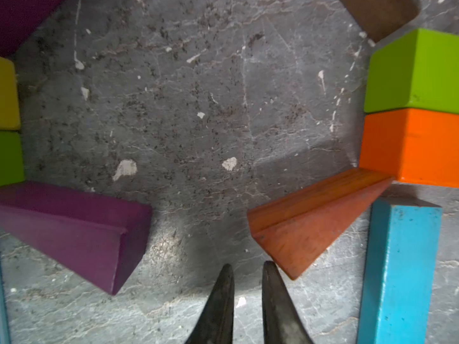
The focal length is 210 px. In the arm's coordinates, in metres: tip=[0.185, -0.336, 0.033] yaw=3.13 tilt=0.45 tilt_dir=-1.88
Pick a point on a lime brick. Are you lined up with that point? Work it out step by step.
Lime brick: at (434, 71)
Where the gripper would land: (243, 255)
Offset right in the image ~ 0.076 m
Offset up in the image ~ 0.083 m
Image right, in the arm's axes = (cos(yaw), sin(yaw)) = (cos(3.13), sin(3.13)) = (-1.000, 0.012)
Image up, in the arm's axes = (-sin(yaw), cos(yaw)) = (-0.012, -1.000)
Move = offset right * image right + offset up * image up = 0.076 * (-1.000, 0.012) + 0.083 * (-0.012, -1.000) = (-0.077, -0.082) m
Goal = tip + move = (0.185, -0.336) + (-0.077, -0.082) = (0.108, -0.418) m
Length of the move = sqrt((-0.077)**2 + (-0.082)**2) = 0.112 m
Lined up (within 0.02 m)? 0.112 >= 0.02, so no
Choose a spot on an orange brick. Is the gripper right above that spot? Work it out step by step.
Orange brick: at (425, 146)
Where the gripper would land: (243, 255)
Offset right in the image ~ 0.073 m
Offset up in the image ~ 0.054 m
Image right, in the arm's axes = (cos(yaw), sin(yaw)) = (cos(3.13), sin(3.13)) = (-1.000, 0.012)
Image up, in the arm's axes = (-sin(yaw), cos(yaw)) = (-0.012, -1.000)
Move = offset right * image right + offset up * image up = 0.073 * (-1.000, 0.012) + 0.054 * (-0.012, -1.000) = (-0.074, -0.053) m
Goal = tip + move = (0.185, -0.336) + (-0.074, -0.053) = (0.111, -0.389) m
Length of the move = sqrt((-0.074)**2 + (-0.053)**2) = 0.091 m
Lined up (within 0.02 m)? 0.091 >= 0.02, so no
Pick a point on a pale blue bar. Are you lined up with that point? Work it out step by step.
Pale blue bar: at (406, 219)
Where the gripper would land: (243, 255)
Offset right in the image ~ 0.081 m
Offset up in the image ~ 0.020 m
Image right, in the arm's axes = (cos(yaw), sin(yaw)) = (cos(3.13), sin(3.13)) = (-1.000, 0.012)
Image up, in the arm's axes = (-sin(yaw), cos(yaw)) = (-0.012, -1.000)
Move = offset right * image right + offset up * image up = 0.081 * (-1.000, 0.012) + 0.020 * (-0.012, -1.000) = (-0.081, -0.019) m
Goal = tip + move = (0.185, -0.336) + (-0.081, -0.019) = (0.104, -0.355) m
Length of the move = sqrt((-0.081)**2 + (-0.019)**2) = 0.083 m
Lined up (within 0.02 m)? 0.083 >= 0.02, so no
